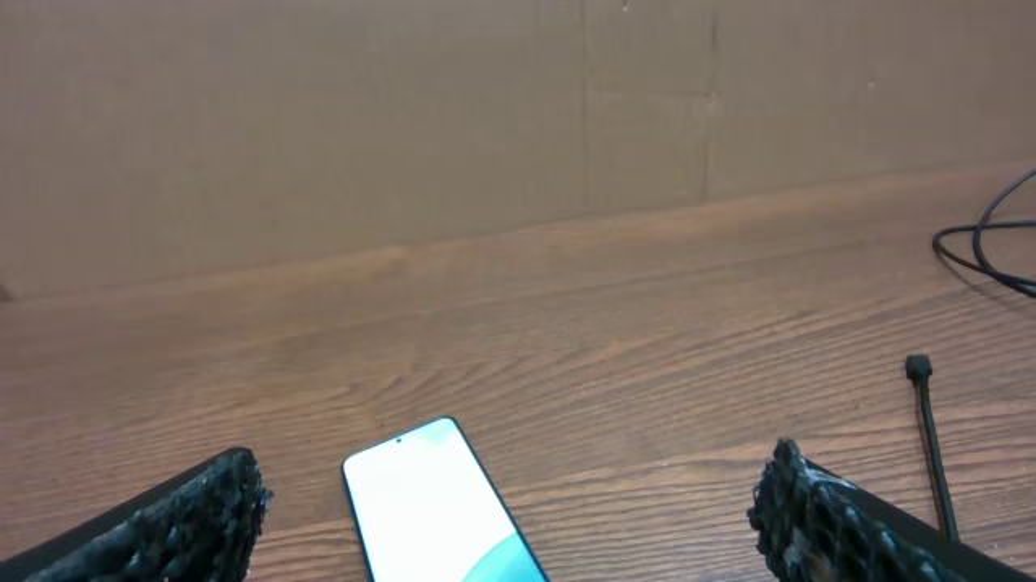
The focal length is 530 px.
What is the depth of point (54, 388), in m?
0.45
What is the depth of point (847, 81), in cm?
60.7
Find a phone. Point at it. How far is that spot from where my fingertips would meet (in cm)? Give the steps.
Where the fingertips would meet: pixel (513, 478), depth ~ 9.5 cm
Phone: pixel (441, 534), depth ~ 27.2 cm
Forward = object depth - fingertip depth = 27.2 - 9.5 = 17.7 cm
Right of the fingertips ~ -3.9 cm
Down from the fingertips ~ 9.2 cm
Total distance = sqrt(forward**2 + right**2 + down**2) = sqrt(17.7**2 + (-3.9)**2 + 9.2**2) = 20.3 cm
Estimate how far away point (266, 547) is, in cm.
28.7
